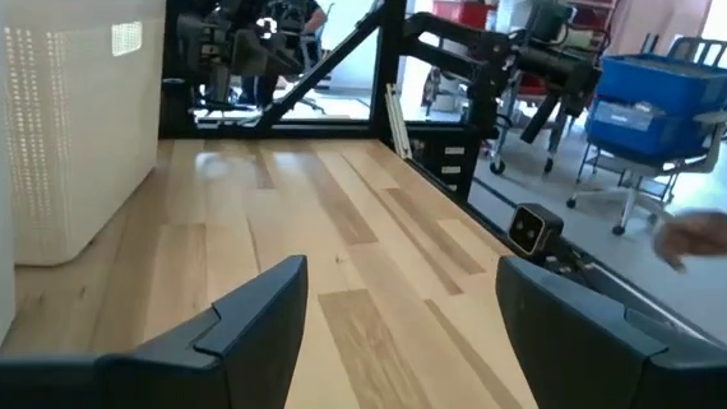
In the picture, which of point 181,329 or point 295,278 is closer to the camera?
point 181,329

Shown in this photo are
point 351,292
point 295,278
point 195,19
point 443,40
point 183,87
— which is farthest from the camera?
point 443,40

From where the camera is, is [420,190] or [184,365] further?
[420,190]

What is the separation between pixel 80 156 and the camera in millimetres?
345

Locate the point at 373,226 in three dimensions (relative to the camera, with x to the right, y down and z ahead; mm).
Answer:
(11, 25, 479)

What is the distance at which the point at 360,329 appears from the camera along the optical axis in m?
0.32

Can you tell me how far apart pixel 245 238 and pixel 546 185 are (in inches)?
121.30

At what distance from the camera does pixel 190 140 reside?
0.67 metres

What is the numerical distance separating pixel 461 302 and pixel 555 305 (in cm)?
30.4

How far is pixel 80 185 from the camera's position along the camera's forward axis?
1.161ft

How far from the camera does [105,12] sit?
0.34m

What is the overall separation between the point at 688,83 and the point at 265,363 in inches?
109.96

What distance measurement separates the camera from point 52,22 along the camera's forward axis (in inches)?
10.67

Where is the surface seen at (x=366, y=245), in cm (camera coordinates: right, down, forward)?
(0.3, 4.3, 43.9)

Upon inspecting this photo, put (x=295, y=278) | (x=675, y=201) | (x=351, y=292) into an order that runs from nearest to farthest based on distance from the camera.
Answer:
(x=295, y=278) < (x=351, y=292) < (x=675, y=201)

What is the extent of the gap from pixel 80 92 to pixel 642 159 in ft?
9.12

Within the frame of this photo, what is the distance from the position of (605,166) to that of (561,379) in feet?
11.99

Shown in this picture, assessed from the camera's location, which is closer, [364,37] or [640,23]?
[364,37]

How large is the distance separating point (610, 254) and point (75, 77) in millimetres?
2509

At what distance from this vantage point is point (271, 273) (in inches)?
3.70

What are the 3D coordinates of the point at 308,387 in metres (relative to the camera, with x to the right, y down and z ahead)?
(-0.037, 0.121, 0.270)

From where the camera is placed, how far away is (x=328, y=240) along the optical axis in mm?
441

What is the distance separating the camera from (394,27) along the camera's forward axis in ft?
2.44
